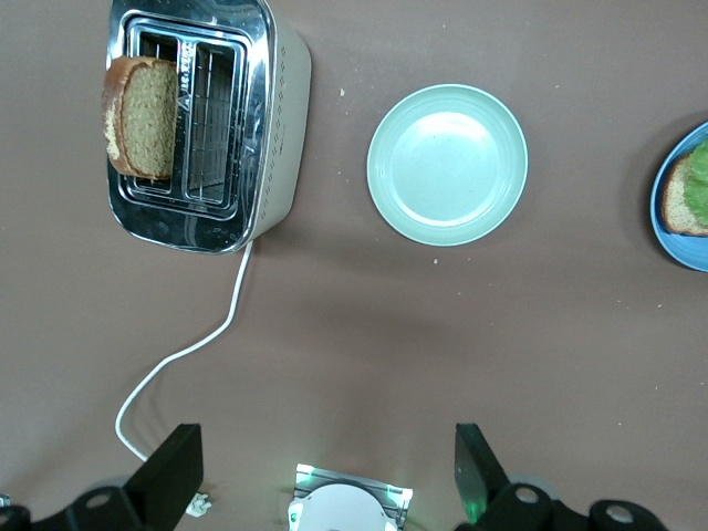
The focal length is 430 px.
[INFO] real distance the surface at (550,226) to the surface at (642,263): 5.3 inches
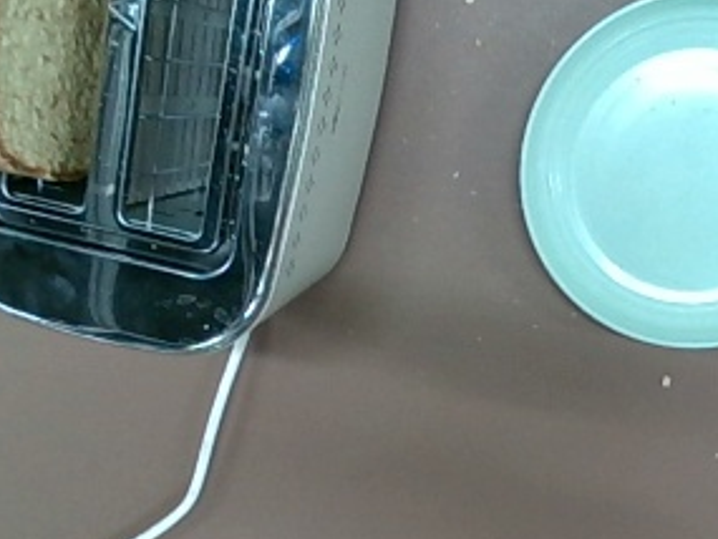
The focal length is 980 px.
[INFO] real distance the surface at (527,157) to the surface at (699,404): 7.3 inches
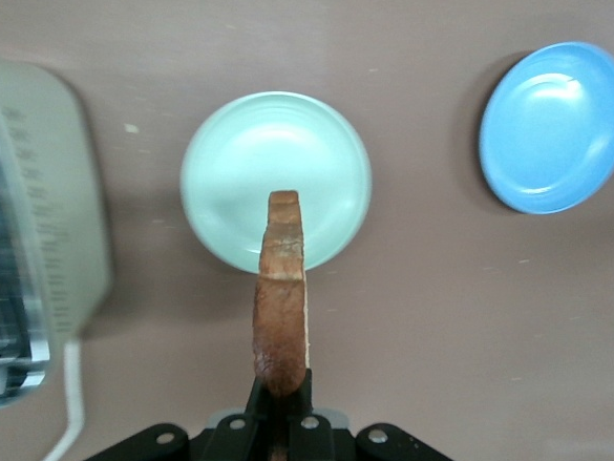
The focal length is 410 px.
[INFO] real distance the surface at (595,259) to the surface at (428,442): 14.4 inches
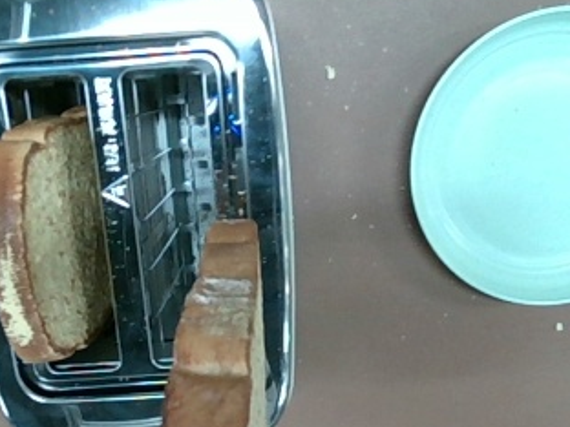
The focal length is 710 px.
[INFO] real distance the surface at (86,387) to the surface at (439,159): 11.2 inches
